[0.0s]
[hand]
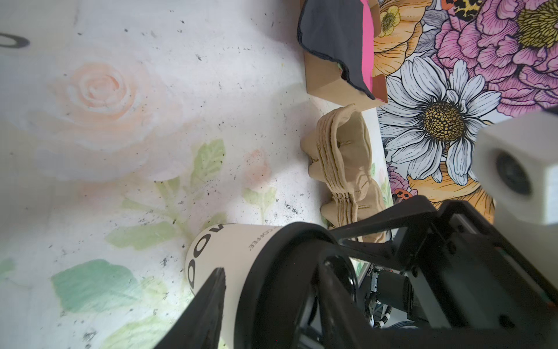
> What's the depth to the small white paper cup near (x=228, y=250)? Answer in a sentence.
The distance between the lens and the small white paper cup near (x=228, y=250) is 0.127m.
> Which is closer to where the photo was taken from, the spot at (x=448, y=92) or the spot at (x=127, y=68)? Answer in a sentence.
For the spot at (x=448, y=92) versus the spot at (x=127, y=68), closer to the camera is the spot at (x=127, y=68).
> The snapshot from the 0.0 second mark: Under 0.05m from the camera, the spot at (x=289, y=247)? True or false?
False
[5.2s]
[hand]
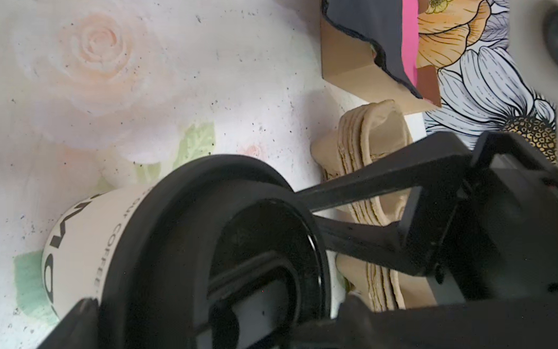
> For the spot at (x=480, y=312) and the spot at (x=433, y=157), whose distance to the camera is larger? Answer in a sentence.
Measured from the camera, the farther of the spot at (x=480, y=312) and the spot at (x=433, y=157) is the spot at (x=433, y=157).
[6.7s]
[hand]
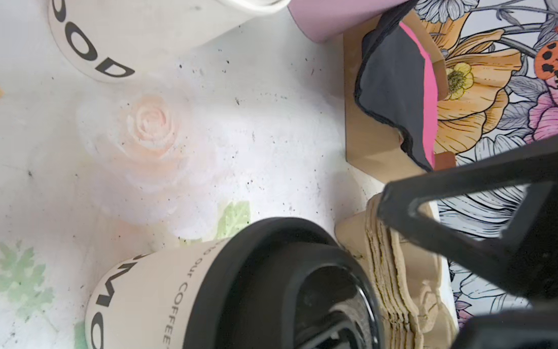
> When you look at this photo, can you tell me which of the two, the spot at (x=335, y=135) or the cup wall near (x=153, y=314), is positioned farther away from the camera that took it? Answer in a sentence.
Measured from the camera, the farther of the spot at (x=335, y=135) and the cup wall near (x=153, y=314) is the spot at (x=335, y=135).
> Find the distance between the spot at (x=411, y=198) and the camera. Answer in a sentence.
The range from the camera to the spot at (x=411, y=198) is 0.158m.
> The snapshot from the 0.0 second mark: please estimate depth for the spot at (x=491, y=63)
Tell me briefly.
From the lens, the spot at (x=491, y=63) is about 0.445m away.
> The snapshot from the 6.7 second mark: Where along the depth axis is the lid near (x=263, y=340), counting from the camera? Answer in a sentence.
The z-distance from the camera to the lid near (x=263, y=340) is 0.094m.
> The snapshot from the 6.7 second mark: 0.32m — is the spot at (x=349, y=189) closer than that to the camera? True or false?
False
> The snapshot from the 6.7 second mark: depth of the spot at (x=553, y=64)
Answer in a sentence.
The camera sees the spot at (x=553, y=64) at a depth of 0.652m.
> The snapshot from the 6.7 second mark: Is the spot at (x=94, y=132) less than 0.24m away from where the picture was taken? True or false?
True
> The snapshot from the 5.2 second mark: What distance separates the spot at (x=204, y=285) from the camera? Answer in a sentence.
The z-distance from the camera to the spot at (x=204, y=285) is 0.096m.
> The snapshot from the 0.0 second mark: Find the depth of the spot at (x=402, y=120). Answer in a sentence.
The estimated depth of the spot at (x=402, y=120) from the camera is 0.601m.
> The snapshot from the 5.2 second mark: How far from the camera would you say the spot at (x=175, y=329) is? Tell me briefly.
Measured from the camera, the spot at (x=175, y=329) is 0.093m away.
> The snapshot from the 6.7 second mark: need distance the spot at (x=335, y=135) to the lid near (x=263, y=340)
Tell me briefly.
The spot at (x=335, y=135) and the lid near (x=263, y=340) are 0.322m apart.
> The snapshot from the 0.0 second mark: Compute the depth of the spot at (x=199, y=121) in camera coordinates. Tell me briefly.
The scene depth at the spot at (x=199, y=121) is 0.184m.
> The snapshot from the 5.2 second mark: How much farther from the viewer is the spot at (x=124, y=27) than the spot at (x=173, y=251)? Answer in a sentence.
Along the optical axis, the spot at (x=124, y=27) is offset behind the spot at (x=173, y=251) by 0.106m.
